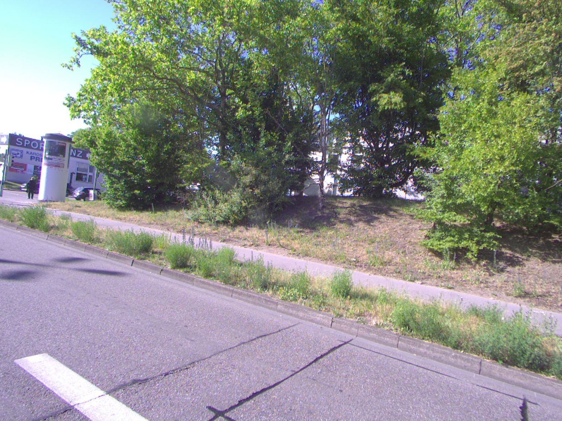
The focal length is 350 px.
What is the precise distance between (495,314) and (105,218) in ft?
52.5

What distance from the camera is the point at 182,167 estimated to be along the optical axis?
15.8 metres

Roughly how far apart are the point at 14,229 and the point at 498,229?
604 inches

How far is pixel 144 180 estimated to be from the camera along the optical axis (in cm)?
1716

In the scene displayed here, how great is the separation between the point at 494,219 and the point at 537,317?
21.6 ft

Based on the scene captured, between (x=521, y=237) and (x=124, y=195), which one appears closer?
(x=521, y=237)

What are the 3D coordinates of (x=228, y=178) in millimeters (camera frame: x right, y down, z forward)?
(-2187, -1296, 14576)

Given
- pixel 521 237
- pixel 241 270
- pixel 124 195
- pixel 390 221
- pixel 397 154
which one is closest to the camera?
pixel 241 270

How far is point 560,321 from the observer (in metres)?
5.29

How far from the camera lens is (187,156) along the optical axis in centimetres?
1528

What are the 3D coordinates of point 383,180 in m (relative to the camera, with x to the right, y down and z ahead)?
(4.81, -1.37, 16.02)

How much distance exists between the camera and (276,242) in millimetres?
11923

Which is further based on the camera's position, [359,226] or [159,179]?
[159,179]

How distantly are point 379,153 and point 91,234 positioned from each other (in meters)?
11.7

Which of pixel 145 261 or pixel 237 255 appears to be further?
pixel 237 255

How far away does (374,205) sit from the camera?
14290mm

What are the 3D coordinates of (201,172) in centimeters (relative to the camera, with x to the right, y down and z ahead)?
(-328, -150, 1466)

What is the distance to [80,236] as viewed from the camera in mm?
9705

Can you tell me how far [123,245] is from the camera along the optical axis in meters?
8.37

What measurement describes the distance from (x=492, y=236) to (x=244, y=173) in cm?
937

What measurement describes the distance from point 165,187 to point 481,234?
13748 mm

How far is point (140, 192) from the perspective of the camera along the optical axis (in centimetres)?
1694

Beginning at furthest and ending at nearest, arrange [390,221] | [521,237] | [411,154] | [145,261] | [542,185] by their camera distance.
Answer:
[390,221] > [411,154] > [521,237] > [542,185] > [145,261]
